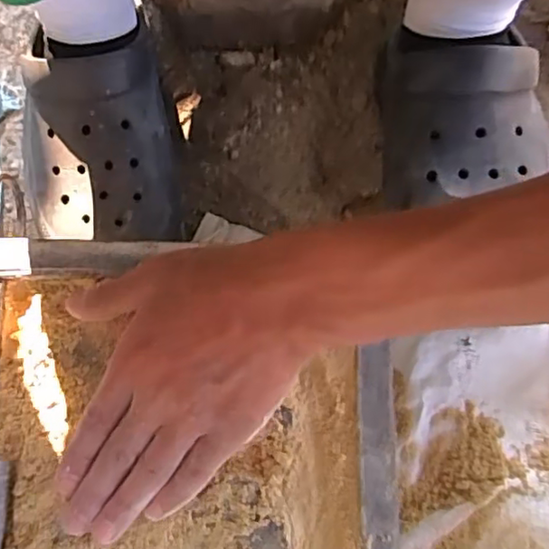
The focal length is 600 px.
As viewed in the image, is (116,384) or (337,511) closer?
(116,384)

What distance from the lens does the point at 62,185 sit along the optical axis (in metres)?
0.426

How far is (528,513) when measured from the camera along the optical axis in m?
0.430

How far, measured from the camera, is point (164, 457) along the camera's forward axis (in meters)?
0.287

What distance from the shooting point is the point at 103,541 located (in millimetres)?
289

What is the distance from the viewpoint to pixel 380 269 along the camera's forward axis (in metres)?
0.239

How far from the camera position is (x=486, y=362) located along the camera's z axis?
0.451m

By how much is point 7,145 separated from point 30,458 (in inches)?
12.10

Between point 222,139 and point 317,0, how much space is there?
0.128 meters

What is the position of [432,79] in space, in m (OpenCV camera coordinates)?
(0.099, -0.124, 0.412)

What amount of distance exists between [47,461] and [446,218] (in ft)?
0.759

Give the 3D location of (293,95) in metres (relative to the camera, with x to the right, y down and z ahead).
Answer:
(0.014, -0.150, 0.527)

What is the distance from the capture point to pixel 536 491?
0.439m

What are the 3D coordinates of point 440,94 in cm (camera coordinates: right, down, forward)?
(10.3, -11.3, 40.6)

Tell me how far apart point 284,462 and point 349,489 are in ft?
0.121

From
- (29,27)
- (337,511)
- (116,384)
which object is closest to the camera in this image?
(116,384)

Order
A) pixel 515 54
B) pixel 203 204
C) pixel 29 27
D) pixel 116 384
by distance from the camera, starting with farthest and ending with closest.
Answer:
pixel 29 27
pixel 203 204
pixel 515 54
pixel 116 384

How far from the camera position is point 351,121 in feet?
1.696

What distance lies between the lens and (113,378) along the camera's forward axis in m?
0.284

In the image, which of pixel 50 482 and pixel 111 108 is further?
pixel 111 108

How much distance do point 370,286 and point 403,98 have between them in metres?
0.229

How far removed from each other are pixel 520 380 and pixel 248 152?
0.276m

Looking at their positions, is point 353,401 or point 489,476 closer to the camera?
point 353,401
